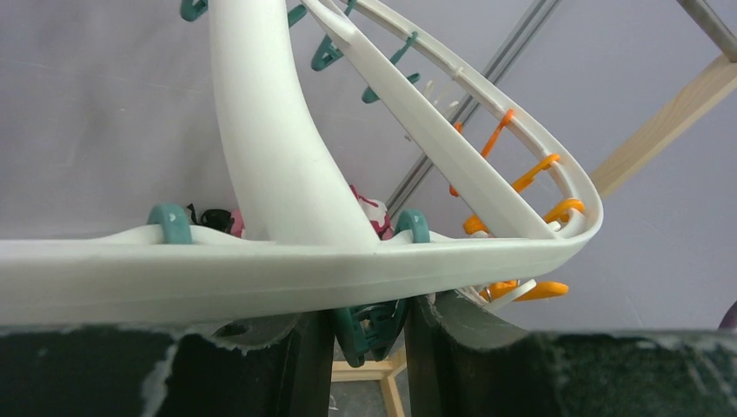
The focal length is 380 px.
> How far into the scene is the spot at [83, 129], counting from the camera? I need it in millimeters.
Approximately 426 millimeters
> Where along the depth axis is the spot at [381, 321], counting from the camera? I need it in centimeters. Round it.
Approximately 11 centimeters
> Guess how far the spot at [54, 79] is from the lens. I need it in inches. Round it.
Approximately 15 inches
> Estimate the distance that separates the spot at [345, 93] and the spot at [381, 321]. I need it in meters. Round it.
Approximately 0.53 meters
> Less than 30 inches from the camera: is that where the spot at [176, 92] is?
Yes
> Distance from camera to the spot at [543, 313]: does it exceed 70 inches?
No
